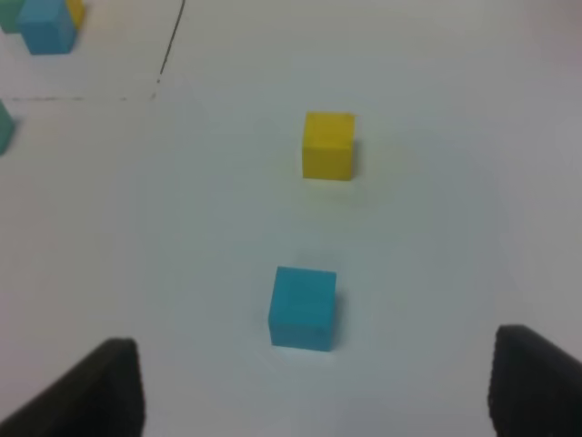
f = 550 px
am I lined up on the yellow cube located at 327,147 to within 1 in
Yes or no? no
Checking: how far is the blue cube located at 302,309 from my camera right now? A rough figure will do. 13 in
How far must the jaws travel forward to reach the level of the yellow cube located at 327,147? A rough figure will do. 13 in
